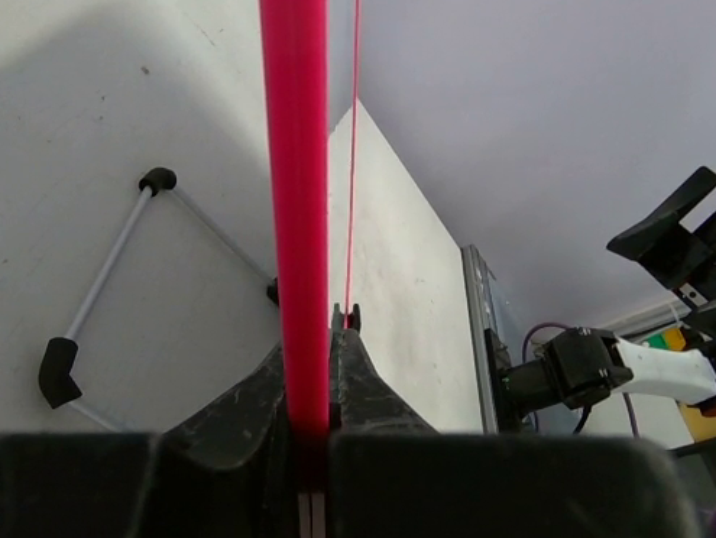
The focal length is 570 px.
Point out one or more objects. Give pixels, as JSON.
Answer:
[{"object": "thin black wire stand", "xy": [61, 372]}]

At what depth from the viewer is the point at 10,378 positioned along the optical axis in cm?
19.6

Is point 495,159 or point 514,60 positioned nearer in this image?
point 514,60

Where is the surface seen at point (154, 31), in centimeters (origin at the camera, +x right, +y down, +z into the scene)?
(-13.9, -16.2, 38.1)

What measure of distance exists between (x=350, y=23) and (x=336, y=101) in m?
0.139

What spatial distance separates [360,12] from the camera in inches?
29.04

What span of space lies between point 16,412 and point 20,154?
0.377ft

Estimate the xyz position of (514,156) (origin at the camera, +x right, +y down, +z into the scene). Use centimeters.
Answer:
(23.3, -16.7, 85.5)

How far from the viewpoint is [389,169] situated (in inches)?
29.08

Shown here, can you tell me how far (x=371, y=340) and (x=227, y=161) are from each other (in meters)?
0.185

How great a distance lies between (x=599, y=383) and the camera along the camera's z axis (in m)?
0.672

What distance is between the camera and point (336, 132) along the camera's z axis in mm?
623

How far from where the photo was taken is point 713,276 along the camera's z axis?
511mm

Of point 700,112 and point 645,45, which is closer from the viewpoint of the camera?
point 645,45

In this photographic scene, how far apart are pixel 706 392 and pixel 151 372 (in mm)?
773

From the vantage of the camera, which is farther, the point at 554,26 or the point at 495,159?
the point at 495,159

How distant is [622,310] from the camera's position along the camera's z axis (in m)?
1.022

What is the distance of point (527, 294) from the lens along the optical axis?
39.86 inches
